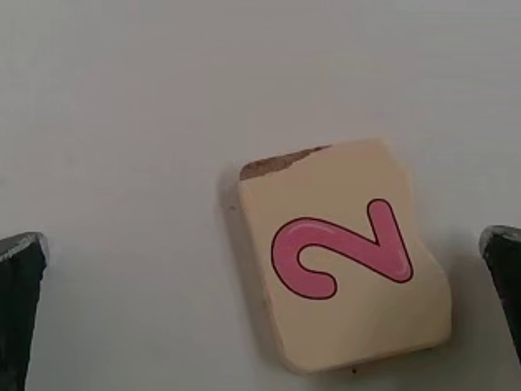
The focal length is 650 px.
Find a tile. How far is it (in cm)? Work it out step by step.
Location: (356, 289)
Edge pixels: (321, 147), (372, 358)
Size in pixels = sqrt((372 - 321)^2 + (358 - 147)^2) = 217 px
True size: about 3.5 cm
Depth = focal length * true size / size in pixels = 650 * 3.5 / 217 = 10.5 cm
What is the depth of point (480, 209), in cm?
10.9
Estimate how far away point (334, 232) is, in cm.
10.4
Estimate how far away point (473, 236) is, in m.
0.107
